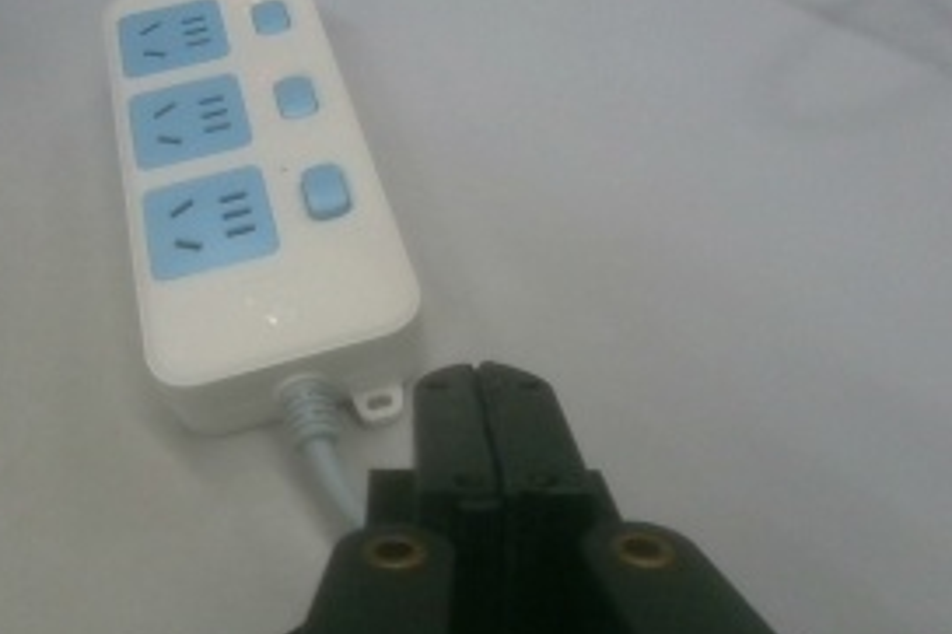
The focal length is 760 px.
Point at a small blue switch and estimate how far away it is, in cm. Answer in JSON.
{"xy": [323, 183], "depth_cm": 21.0}
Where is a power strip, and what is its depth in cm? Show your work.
Pixel: (278, 288)
Edges: (130, 221), (379, 185)
Size in pixels = sqrt((379 - 130)**2 + (221 - 185)**2) = 252 px
Actual size ~ 6.9 cm
Distance from the camera = focal length * actual size / size in pixels = 760 * 6.9 / 252 = 20.8 cm
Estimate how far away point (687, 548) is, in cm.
7.4
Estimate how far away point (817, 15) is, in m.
0.284
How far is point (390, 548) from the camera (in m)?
0.076
